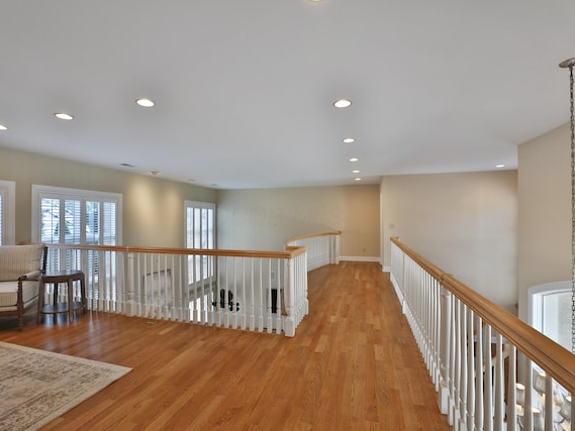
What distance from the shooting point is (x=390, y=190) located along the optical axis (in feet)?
22.6

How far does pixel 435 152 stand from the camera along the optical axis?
4.50m

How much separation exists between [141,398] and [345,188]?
7671 mm

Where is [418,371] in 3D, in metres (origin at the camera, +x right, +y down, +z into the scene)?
(1.14, 1.37, 2.43)

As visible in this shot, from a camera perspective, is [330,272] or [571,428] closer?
[571,428]

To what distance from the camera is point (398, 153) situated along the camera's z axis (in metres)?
4.49

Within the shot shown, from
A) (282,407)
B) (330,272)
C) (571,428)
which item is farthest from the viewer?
(330,272)

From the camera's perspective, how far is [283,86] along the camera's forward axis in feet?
7.07

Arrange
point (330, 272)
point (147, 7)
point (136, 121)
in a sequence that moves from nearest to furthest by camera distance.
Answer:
point (147, 7) < point (136, 121) < point (330, 272)

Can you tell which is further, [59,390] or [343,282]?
[343,282]

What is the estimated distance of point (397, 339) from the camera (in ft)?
10.1

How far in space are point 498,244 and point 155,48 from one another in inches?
304

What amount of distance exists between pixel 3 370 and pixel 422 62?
13.5 ft

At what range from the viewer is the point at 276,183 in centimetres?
828

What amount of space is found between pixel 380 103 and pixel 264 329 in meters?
2.74

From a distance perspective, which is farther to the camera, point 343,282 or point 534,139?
point 343,282

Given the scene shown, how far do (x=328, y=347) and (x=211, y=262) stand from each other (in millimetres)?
6574

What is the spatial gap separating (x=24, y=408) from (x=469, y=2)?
143 inches

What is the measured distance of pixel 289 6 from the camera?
4.40 ft

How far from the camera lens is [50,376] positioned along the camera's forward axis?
2186 mm

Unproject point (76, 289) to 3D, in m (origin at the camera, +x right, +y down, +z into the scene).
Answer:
(-3.33, 1.16, 4.17)

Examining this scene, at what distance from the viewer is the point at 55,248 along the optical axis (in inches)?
161

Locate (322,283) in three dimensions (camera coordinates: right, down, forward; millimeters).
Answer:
(732, 1420, 5761)
